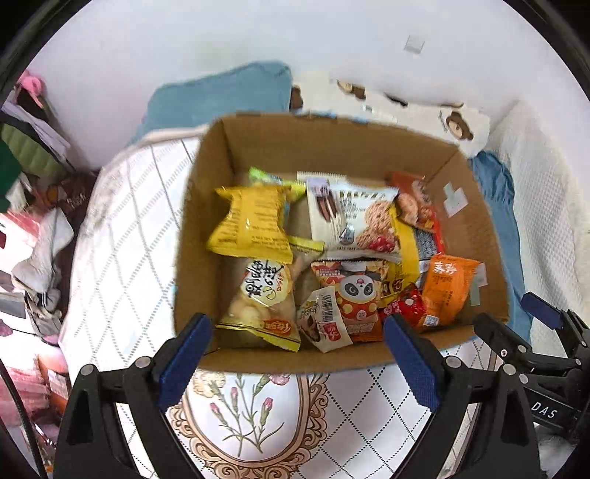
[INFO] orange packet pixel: x=448, y=286
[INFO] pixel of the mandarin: not visible
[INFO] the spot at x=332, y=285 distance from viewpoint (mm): 234
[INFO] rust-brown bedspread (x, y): rust-brown bedspread not visible
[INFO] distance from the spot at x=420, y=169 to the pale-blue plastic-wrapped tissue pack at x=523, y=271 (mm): not in frame
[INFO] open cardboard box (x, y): x=206, y=228
